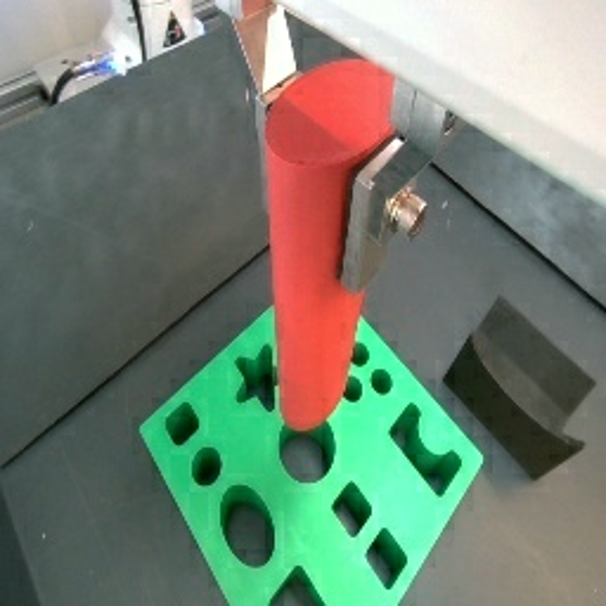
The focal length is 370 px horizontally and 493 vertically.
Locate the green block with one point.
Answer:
(304, 510)

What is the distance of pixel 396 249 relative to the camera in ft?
1.72

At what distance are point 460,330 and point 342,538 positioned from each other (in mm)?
265

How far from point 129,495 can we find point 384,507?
24.6 cm

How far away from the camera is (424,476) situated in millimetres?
379

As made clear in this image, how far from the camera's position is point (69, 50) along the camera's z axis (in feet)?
2.21

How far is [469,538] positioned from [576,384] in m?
0.18

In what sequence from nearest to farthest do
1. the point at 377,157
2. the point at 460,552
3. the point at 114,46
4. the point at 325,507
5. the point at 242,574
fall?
the point at 377,157
the point at 242,574
the point at 325,507
the point at 460,552
the point at 114,46

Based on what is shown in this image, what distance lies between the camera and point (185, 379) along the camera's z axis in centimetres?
42.1

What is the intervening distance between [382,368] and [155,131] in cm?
31.2

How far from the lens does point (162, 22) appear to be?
0.65 metres

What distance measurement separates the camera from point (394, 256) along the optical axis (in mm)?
519

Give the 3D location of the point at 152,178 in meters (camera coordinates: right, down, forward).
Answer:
(-0.160, -0.106, 0.412)

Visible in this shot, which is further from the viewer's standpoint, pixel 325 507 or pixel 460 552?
pixel 460 552

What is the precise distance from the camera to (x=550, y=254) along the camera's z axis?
1.728 feet

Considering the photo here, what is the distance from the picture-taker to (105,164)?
38.2cm

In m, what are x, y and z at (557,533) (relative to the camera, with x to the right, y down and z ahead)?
(0.261, 0.171, 0.367)

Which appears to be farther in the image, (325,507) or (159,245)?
(159,245)
